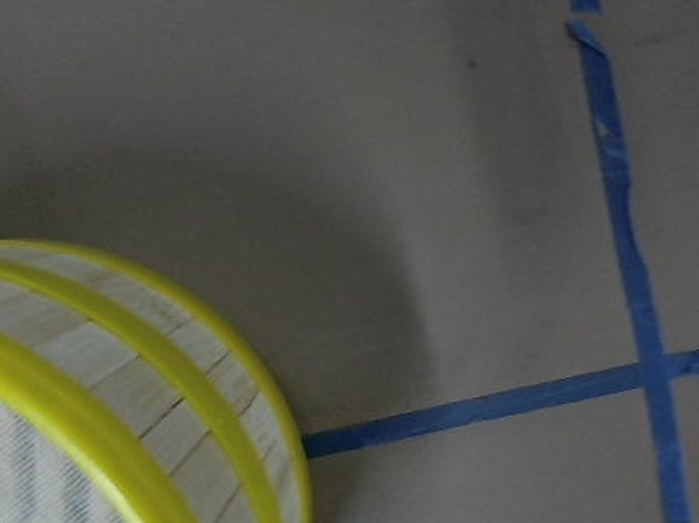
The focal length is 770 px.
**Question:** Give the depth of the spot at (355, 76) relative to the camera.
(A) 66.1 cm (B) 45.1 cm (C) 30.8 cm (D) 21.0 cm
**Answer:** (C)

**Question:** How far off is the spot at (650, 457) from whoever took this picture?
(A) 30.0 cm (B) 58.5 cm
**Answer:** (A)

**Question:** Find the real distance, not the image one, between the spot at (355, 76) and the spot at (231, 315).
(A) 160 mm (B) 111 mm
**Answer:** (B)

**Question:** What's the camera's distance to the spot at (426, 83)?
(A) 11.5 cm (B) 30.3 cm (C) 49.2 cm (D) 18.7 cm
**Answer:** (B)

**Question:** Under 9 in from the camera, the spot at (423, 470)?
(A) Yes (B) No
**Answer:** (B)

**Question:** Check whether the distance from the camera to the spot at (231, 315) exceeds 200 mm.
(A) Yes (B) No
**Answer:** (A)

